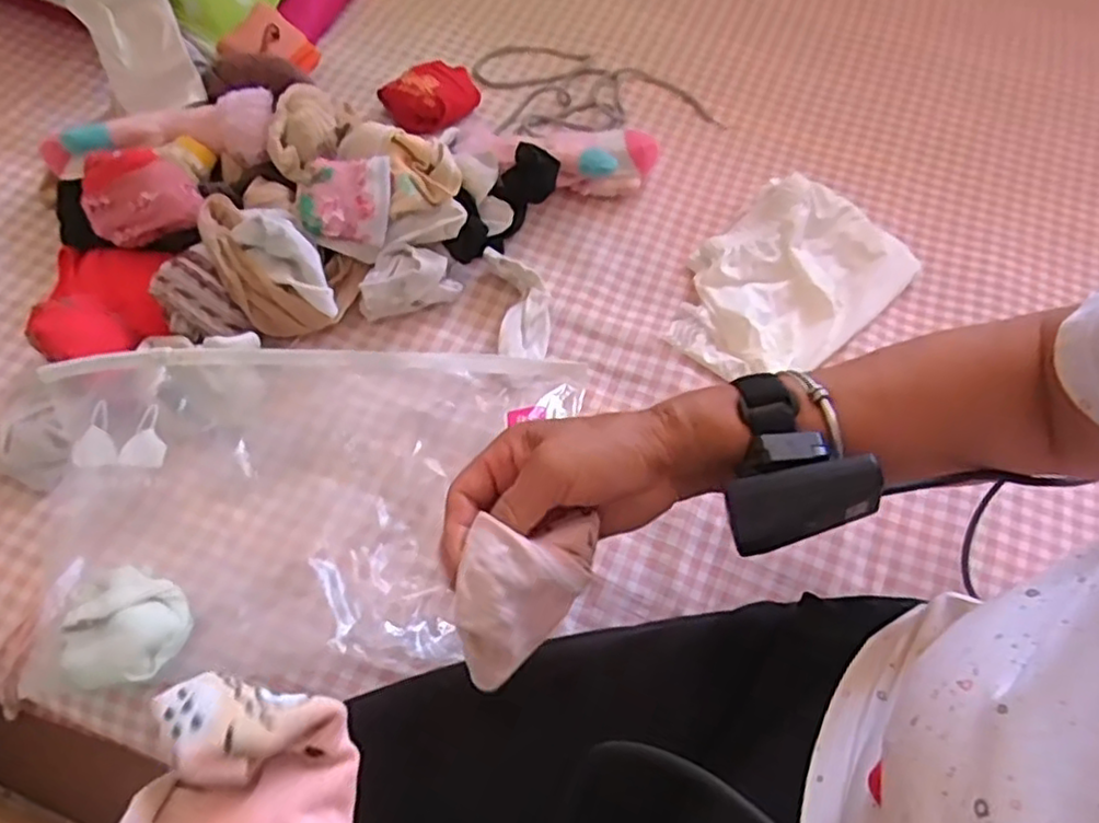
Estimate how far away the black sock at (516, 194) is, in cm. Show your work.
Opposite edges: (542, 148), (452, 258)
True size ≈ 12.8 cm
Size in the image = √((542 - 452)² + (258 - 148)²) = 142 px
Focal length ≈ 720 px
Distance from the camera = focal length × true size / size in the image = 720 × 12.8 / 142 = 64.9 cm
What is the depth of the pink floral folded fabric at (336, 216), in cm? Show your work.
Opposite edges: (371, 157), (371, 263)
True size ≈ 8.6 cm
Size in the image = 263 - 157 = 106 px
Distance from the camera = focal length × true size / size in the image = 720 × 8.6 / 106 = 58.4 cm
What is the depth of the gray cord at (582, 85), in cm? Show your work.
Opposite edges: (471, 71), (723, 128)
True size ≈ 28.2 cm
Size in the image = √((723 - 471)² + (128 - 71)²) = 258 px
Distance from the camera = focal length × true size / size in the image = 720 × 28.2 / 258 = 78.7 cm
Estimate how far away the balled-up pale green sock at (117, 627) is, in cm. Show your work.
Opposite edges: (60, 627), (192, 627)
True size ≈ 8.4 cm
Size in the image = 192 - 60 = 132 px
Distance from the camera = focal length × true size / size in the image = 720 × 8.4 / 132 = 45.8 cm
